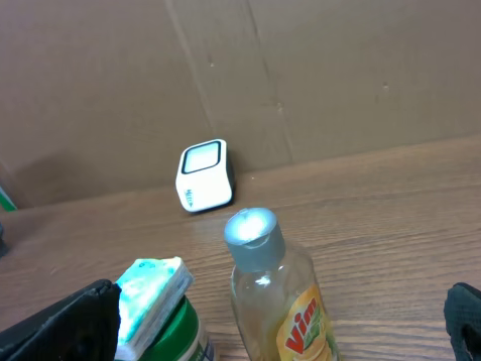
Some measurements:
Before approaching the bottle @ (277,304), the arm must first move 0.3 inches to the left and 2.8 inches down.
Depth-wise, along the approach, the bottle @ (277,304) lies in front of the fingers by 2.6 inches.
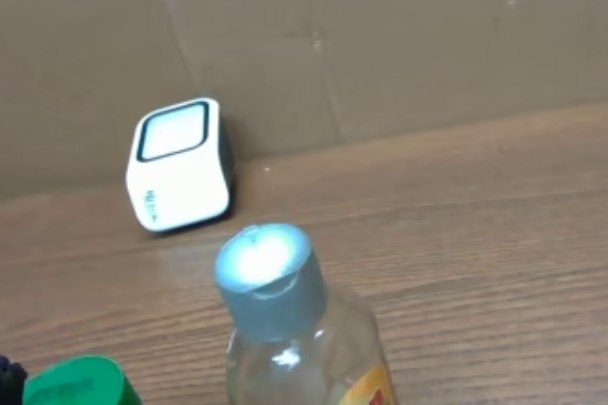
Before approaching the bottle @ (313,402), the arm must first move 0.3 inches to the left and 2.8 inches down.
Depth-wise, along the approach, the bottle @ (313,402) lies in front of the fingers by 2.6 inches.
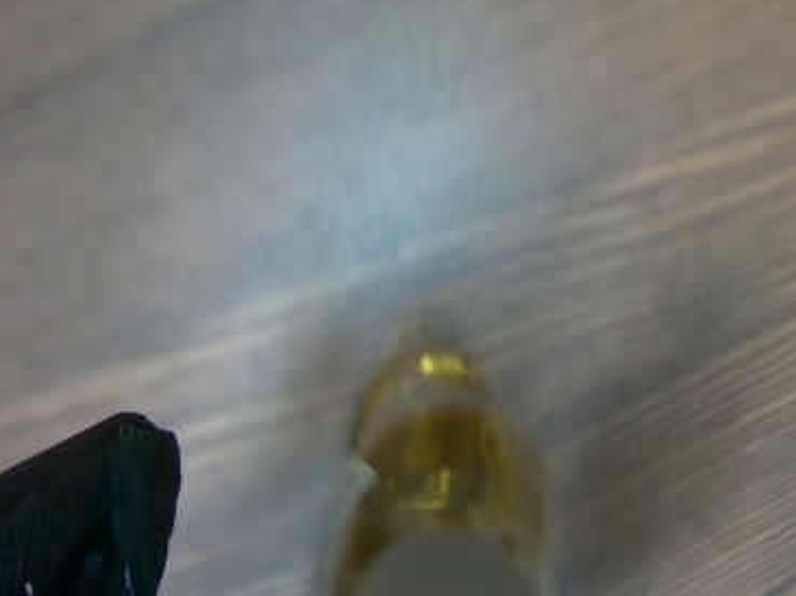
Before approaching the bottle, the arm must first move 0.8 inches to the left and 5.1 inches down.
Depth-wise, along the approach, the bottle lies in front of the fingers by 4.1 inches.
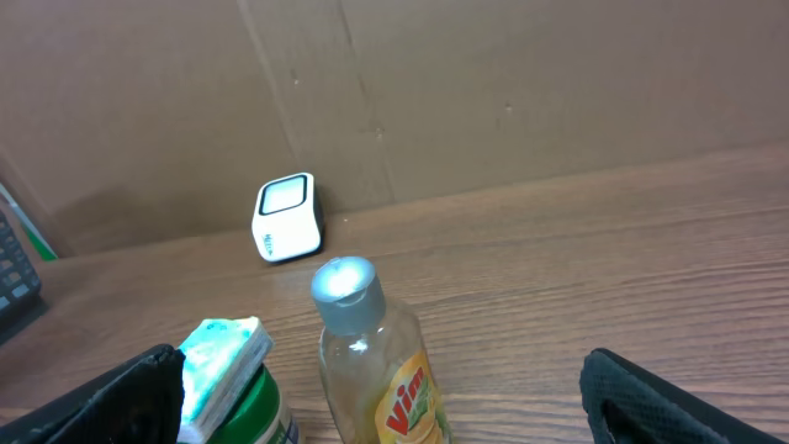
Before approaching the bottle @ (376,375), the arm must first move 0.3 inches to the left and 2.8 inches down.
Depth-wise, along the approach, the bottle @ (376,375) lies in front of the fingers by 2.6 inches.
